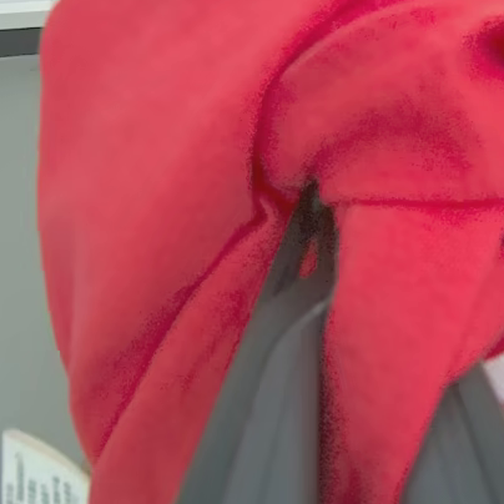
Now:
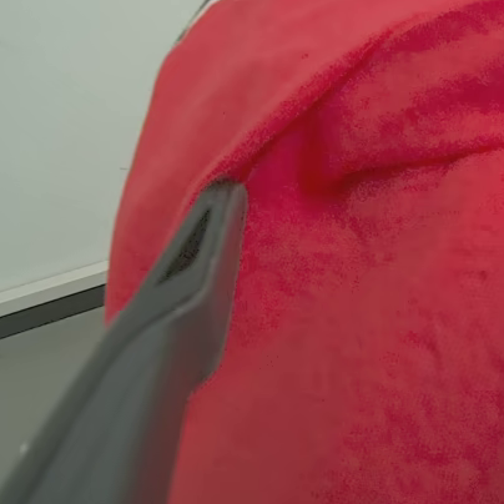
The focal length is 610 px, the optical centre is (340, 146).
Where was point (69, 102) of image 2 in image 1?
out of view
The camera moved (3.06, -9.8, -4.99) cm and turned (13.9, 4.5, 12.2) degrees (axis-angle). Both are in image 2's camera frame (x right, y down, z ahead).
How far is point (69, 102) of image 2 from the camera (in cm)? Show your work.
Match in image 1: out of view, so can't triangulate
Estimated depth ≈ 59.4 cm
